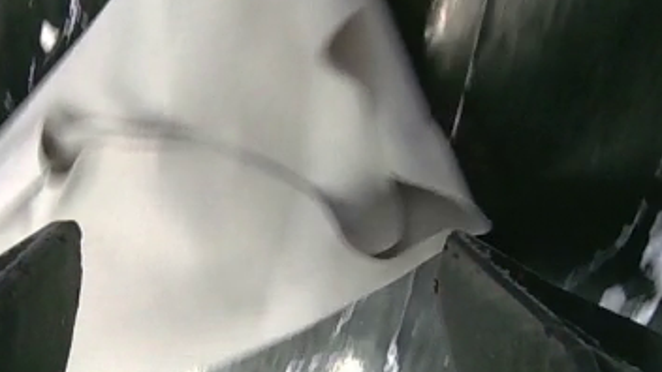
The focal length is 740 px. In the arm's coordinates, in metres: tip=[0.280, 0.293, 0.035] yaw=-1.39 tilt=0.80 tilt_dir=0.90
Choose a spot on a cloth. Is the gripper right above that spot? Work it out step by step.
Cloth: at (236, 136)
Spot straight below the gripper: (299, 219)
Error right in the picture: about -0.016 m
Error up in the picture: about 0.017 m
Picture right, in the arm's axes = (cos(yaw), sin(yaw)) = (cos(-1.39), sin(-1.39)) = (0.180, -0.984)
Picture up, in the arm's axes = (-sin(yaw), cos(yaw)) = (0.984, 0.180)
Move = error right * picture right + error up * picture up = -0.016 * (0.180, -0.984) + 0.017 * (0.984, 0.180) = (0.014, 0.019) m
Goal = tip + move = (0.280, 0.293) + (0.014, 0.019) = (0.294, 0.312) m
Length of the move = sqrt(0.014^2 + 0.019^2) = 0.024 m
Lined up (within 0.02 m)? 0.024 >= 0.02, so no
